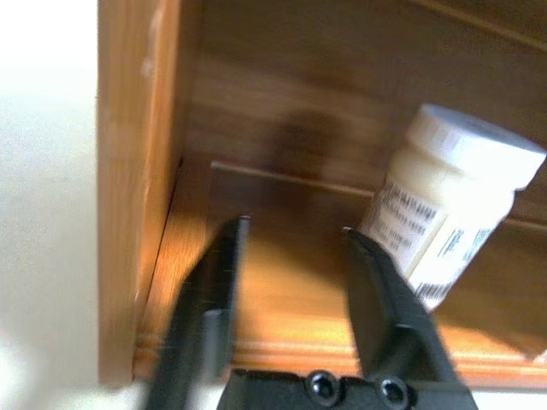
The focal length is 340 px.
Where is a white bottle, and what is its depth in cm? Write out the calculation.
Pixel: (456, 172)
Edge pixels: (390, 165), (490, 232)
Apparent size = √((490 − 390)² + (232 − 165)²) = 120 px
Real size ≈ 4.9 cm
Distance from the camera = focal length × real size / apparent size = 340 × 4.9 / 120 = 13.9 cm
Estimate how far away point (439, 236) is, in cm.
13.6
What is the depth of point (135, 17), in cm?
6.4
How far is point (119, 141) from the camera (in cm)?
7.7
